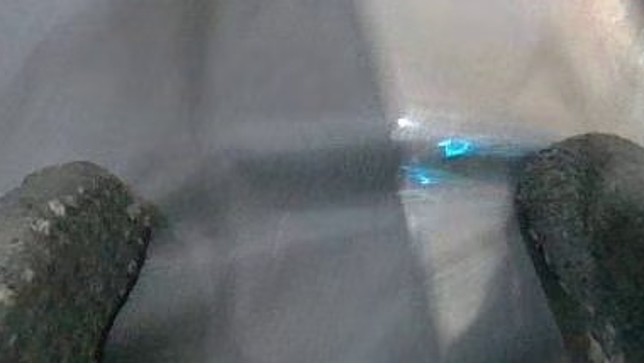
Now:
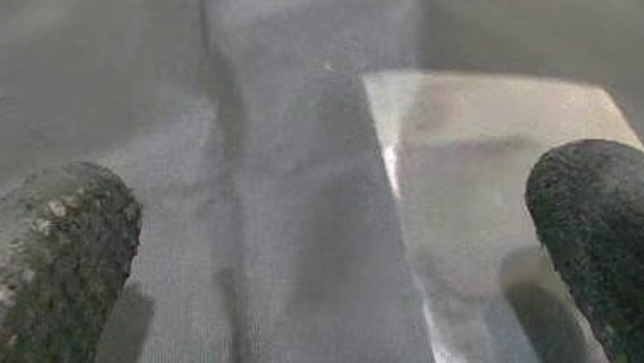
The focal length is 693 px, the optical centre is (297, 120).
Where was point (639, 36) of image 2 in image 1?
out of view
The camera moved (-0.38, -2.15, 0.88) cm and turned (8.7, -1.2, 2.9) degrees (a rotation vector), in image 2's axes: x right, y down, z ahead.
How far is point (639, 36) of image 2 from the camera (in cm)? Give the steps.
Same point in image 1: out of view, so can't triangulate
Depth ≈ 18.7 cm
